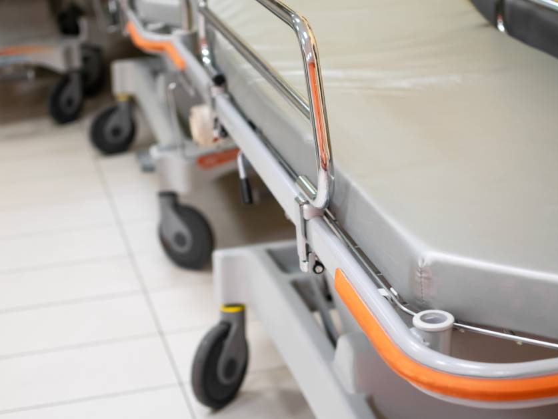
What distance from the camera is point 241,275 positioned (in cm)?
211

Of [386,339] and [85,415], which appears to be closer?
[386,339]

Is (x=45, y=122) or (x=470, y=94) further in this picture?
(x=45, y=122)

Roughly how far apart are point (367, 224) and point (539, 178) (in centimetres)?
32

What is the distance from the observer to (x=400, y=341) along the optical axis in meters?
1.15

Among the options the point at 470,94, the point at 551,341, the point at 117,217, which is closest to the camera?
the point at 551,341

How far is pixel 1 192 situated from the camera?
3.47 m

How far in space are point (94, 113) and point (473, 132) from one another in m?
3.02

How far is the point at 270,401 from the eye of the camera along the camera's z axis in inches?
87.6

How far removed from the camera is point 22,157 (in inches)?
150

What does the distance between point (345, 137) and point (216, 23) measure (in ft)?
2.00

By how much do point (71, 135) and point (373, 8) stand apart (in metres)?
2.12

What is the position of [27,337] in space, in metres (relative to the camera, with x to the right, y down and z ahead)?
(-0.76, 0.39, 2.52)

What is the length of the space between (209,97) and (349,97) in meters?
0.48

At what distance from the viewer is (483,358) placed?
4.42ft

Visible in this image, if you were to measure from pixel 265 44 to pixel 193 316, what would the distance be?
922 mm

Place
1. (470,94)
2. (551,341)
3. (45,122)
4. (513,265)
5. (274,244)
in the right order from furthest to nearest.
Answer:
(45,122)
(274,244)
(470,94)
(551,341)
(513,265)

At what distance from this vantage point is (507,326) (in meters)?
1.19

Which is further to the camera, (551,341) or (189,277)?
(189,277)

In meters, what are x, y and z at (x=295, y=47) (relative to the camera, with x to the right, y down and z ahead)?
(0.04, -0.41, 2.09)

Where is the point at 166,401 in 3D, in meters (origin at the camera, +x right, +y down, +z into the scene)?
(-0.30, 0.51, 2.23)

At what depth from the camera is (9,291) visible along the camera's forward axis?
9.07 feet

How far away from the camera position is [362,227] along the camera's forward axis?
4.62ft
